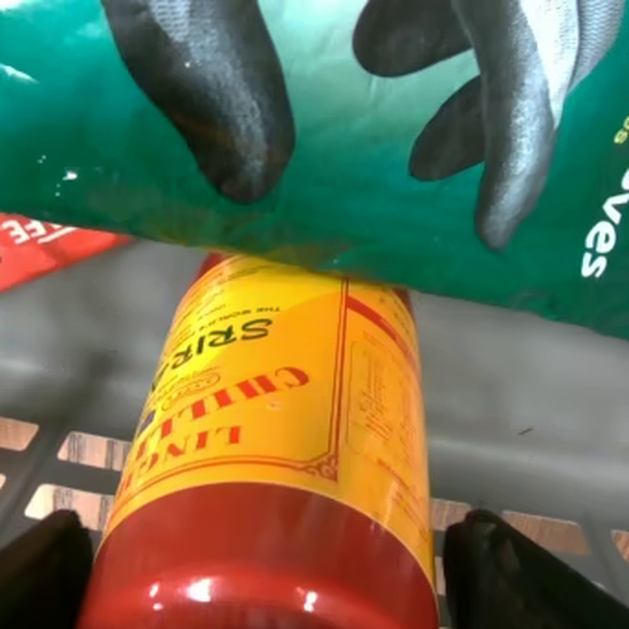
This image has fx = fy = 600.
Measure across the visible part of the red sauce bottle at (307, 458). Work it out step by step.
True span ~ 4.7 cm
Edges: (129, 458), (424, 458)
Span in pixels = 424 - 129 = 295 px
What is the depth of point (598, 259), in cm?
12.1
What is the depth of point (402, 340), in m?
0.110
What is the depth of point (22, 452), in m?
0.188
